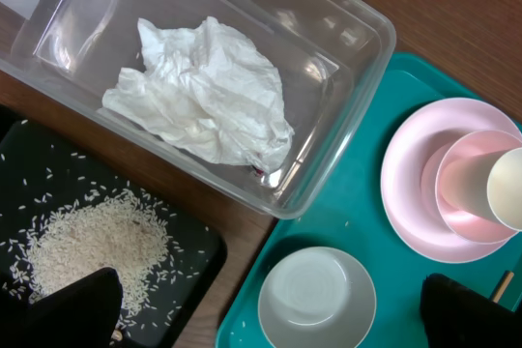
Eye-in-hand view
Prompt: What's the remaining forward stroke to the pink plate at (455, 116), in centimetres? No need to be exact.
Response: 29 centimetres

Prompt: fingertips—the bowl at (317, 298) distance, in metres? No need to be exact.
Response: 0.29 metres

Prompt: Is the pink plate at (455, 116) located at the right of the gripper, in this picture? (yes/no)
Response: yes

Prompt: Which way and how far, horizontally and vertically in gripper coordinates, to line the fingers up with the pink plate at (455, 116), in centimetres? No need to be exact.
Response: right by 21 centimetres and down by 3 centimetres

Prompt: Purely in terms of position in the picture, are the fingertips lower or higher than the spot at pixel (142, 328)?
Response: higher

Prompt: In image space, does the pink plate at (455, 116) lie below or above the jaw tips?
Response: above

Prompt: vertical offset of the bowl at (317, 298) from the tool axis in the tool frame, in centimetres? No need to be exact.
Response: down by 21 centimetres

